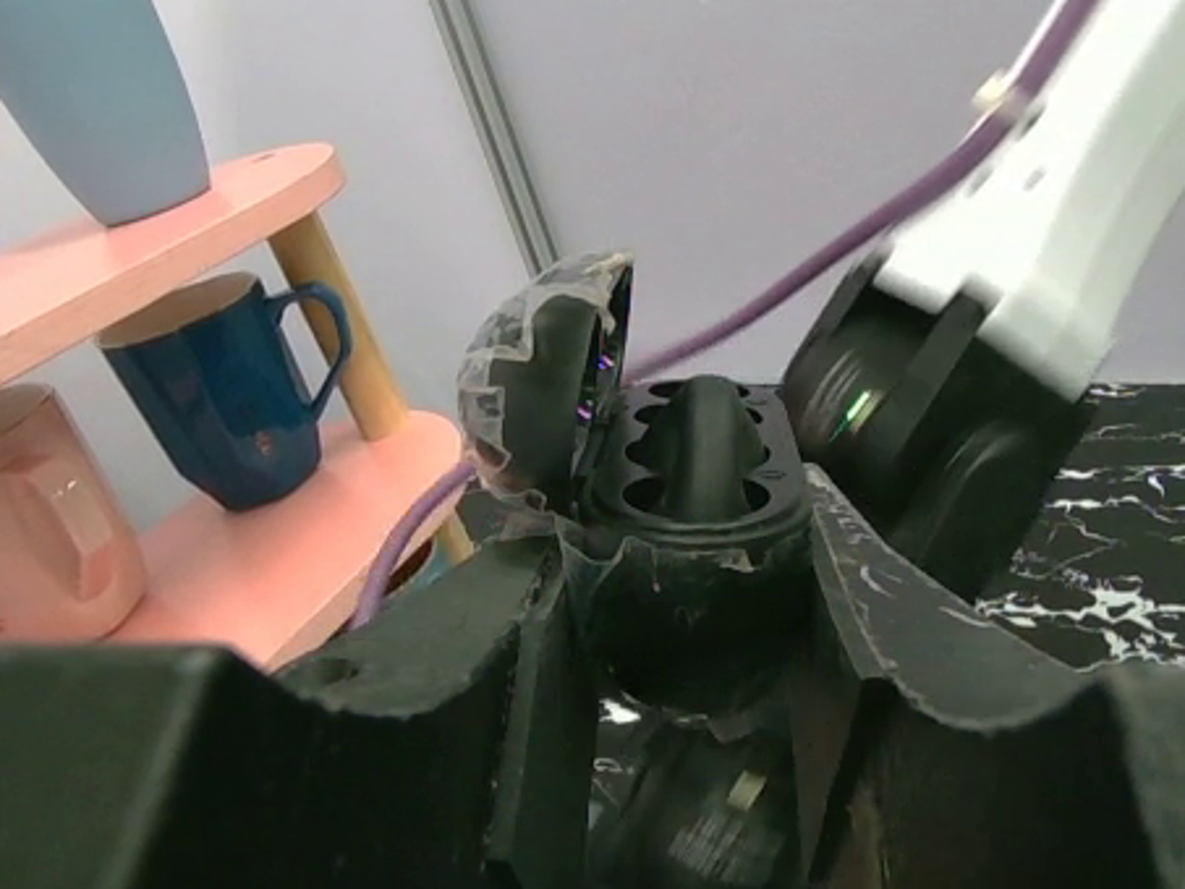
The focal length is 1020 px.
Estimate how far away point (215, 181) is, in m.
0.508
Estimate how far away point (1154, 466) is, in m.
0.686
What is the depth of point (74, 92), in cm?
43.0
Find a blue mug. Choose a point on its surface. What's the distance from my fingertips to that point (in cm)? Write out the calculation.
Where the fingertips would meet: pixel (694, 490), depth ~ 14.9 cm
Blue mug: pixel (207, 367), depth ~ 50.0 cm
Forward = object depth - fingertip depth = 50.0 - 14.9 = 35.1 cm
Right of the fingertips ~ -24.4 cm
Down from the fingertips ~ -1.4 cm
Straight-line distance = sqrt(forward**2 + right**2 + down**2) = sqrt(35.1**2 + (-24.4)**2 + (-1.4)**2) = 42.8 cm
